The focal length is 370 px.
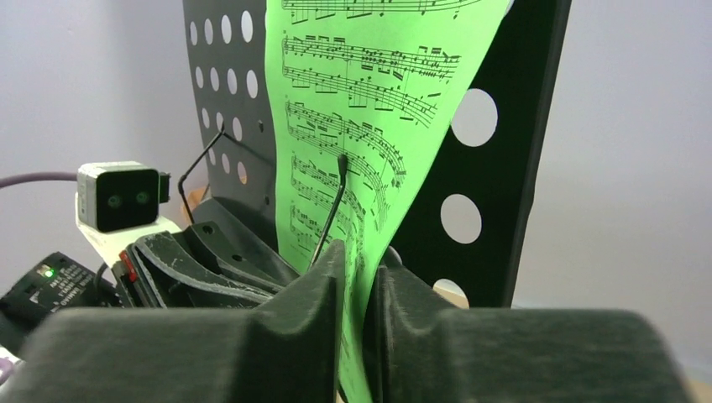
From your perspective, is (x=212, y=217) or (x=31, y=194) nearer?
(x=212, y=217)

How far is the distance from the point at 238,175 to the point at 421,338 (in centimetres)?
35.1

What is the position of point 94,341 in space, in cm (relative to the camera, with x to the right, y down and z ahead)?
(-2.4, 1.2, 3.3)

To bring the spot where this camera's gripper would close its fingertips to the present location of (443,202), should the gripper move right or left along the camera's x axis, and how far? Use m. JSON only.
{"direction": "right", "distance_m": 0.038}

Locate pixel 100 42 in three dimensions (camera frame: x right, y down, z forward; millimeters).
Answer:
(-555, -349, 761)

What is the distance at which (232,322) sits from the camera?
0.112 feet

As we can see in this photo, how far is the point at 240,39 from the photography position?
0.288 meters

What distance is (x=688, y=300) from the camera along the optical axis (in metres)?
0.544

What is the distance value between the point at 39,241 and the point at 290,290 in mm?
929

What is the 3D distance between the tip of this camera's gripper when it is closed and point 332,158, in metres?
0.070

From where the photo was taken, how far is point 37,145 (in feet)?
2.362

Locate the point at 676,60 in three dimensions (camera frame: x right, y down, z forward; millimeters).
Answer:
(358, -169, 412)

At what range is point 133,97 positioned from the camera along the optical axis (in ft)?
2.710

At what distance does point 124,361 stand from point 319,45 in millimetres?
178

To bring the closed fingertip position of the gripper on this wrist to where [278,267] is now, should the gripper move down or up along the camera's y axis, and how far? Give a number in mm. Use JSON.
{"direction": "down", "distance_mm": 35}

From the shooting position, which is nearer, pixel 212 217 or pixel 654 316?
pixel 212 217

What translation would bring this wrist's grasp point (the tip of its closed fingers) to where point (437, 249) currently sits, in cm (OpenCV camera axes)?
(3.7, 0.5, 2.6)

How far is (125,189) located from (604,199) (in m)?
0.609

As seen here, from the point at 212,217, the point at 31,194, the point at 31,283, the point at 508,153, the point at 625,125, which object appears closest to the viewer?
the point at 508,153

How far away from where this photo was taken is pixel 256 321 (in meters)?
0.038

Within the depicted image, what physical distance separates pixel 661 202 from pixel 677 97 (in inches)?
5.85

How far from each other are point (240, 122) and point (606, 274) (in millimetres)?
620

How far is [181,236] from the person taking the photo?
25.0cm

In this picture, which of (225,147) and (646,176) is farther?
(646,176)

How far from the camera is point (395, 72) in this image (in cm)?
13.6

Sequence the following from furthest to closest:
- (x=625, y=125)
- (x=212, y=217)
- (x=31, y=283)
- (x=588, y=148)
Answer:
(x=588, y=148) > (x=625, y=125) > (x=212, y=217) > (x=31, y=283)

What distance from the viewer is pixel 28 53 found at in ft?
2.254
